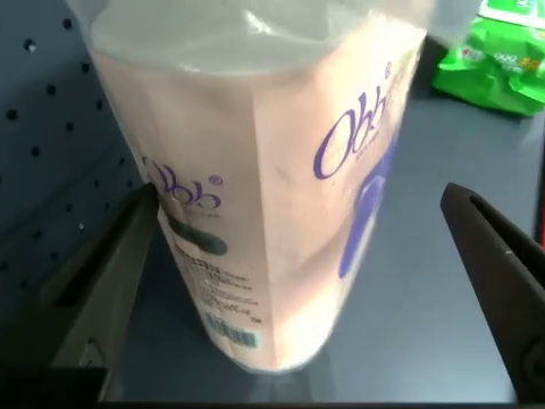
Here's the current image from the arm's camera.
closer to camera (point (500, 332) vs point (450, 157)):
point (500, 332)
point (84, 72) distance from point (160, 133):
181 millimetres
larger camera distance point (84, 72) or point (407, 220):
point (407, 220)
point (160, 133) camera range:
90 millimetres
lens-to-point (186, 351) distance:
232 millimetres
